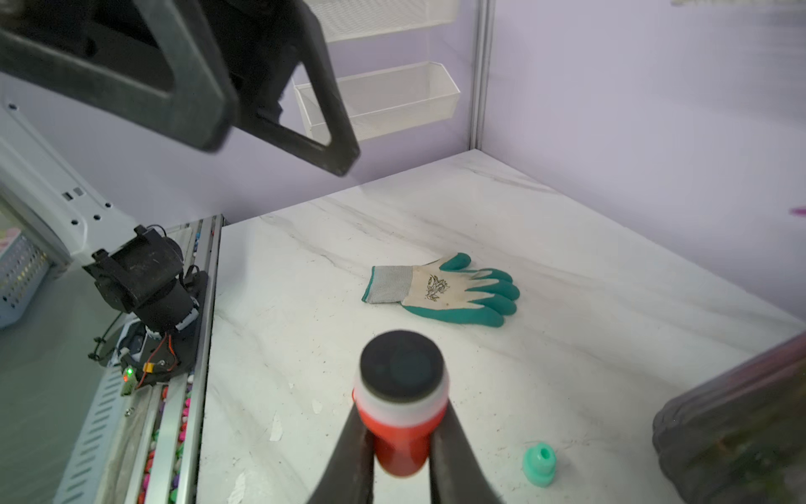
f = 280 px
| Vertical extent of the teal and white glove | 1 inch |
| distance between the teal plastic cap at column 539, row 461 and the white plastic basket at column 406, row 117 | 22 inches |
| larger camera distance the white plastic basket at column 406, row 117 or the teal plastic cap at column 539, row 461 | the white plastic basket |
